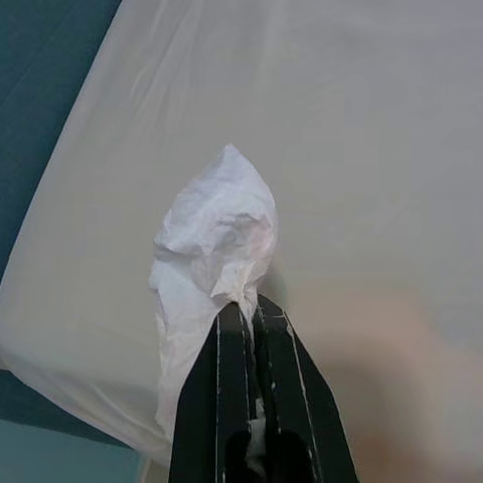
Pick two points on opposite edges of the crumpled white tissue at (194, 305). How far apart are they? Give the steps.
True size ~ 8.4 cm
Edge pixels: (158, 422), (242, 156)
Apparent size = sqrt((242 - 158)**2 + (422 - 156)**2) = 279 px
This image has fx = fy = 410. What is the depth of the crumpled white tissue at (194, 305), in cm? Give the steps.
Depth = focal length * true size / apparent size = 410 * 8.4 / 279 = 12.3 cm
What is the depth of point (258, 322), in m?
0.096
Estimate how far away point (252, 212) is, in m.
0.116
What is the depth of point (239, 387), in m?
0.073
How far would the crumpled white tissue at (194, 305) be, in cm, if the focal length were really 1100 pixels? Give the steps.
Depth = focal length * true size / apparent size = 1100 * 8.4 / 279 = 33.1 cm
